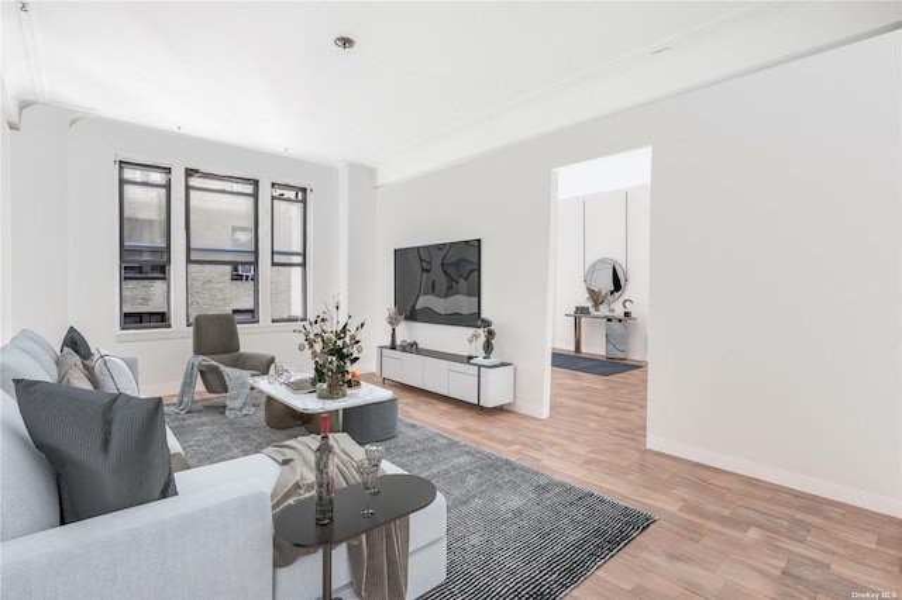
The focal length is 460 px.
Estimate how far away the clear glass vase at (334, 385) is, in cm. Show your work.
Endpoints: (315, 387), (348, 387)
Real size ~ 25.9 cm
Size in the image = 348 - 315 = 33 px
Distance from the camera = focal length * real size / size in the image = 460 * 25.9 / 33 = 361.0 cm
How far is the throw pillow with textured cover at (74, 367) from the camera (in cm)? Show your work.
Endpoints: (72, 350), (72, 387)
Real size ~ 21.4 cm
Size in the image = 387 - 350 = 37 px
Distance from the camera = focal length * real size / size in the image = 460 * 21.4 / 37 = 266.1 cm
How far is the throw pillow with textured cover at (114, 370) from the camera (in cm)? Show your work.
Endpoints: (97, 350), (139, 396)
Real size ~ 37.9 cm
Size in the image = sqrt((139 - 97)**2 + (396 - 350)**2) = 62 px
Distance from the camera = focal length * real size / size in the image = 460 * 37.9 / 62 = 281.2 cm
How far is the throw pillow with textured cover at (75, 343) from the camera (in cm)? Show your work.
Endpoints: (61, 343), (93, 355)
Real size ~ 28.3 cm
Size in the image = sqrt((93 - 61)**2 + (355 - 343)**2) = 34 px
Distance from the camera = focal length * real size / size in the image = 460 * 28.3 / 34 = 382.9 cm
